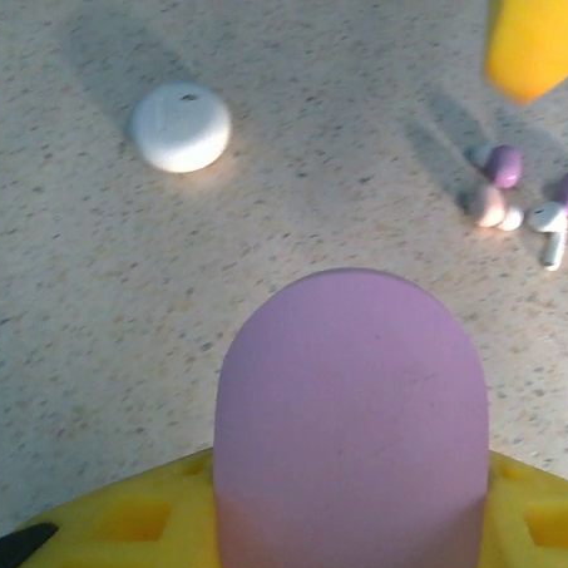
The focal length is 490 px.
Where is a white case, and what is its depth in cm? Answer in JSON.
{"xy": [181, 126], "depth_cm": 23.4}
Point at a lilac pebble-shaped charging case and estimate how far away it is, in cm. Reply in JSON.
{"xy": [352, 426], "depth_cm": 6.7}
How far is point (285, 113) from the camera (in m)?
0.261
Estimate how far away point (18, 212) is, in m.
0.243
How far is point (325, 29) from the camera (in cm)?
28.0
